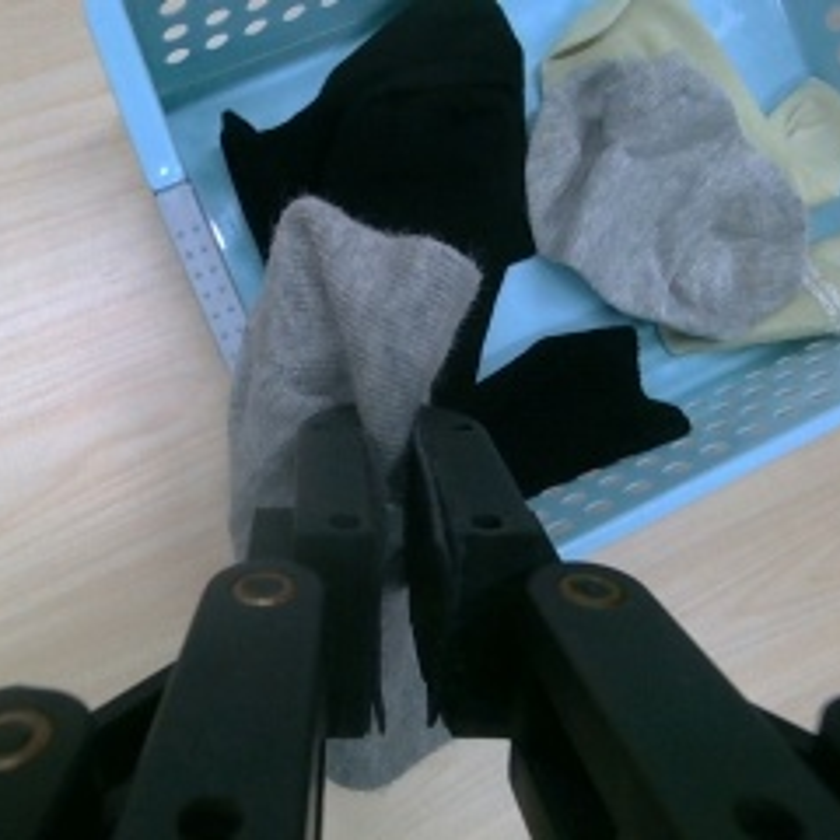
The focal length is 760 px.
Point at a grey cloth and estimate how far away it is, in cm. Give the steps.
Position in the image: (663, 208)
Endpoints: (565, 84), (748, 328)
Apparent size = √((748 − 565)² + (328 − 84)²) = 305 px
True size ≈ 12.0 cm
Distance = focal length × true size ÷ apparent size = 760 × 12.0 ÷ 305 = 29.9 cm
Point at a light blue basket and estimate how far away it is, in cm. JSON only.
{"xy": [201, 57], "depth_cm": 27.1}
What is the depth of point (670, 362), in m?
0.318
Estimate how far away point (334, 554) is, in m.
0.079
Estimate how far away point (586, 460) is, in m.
0.276
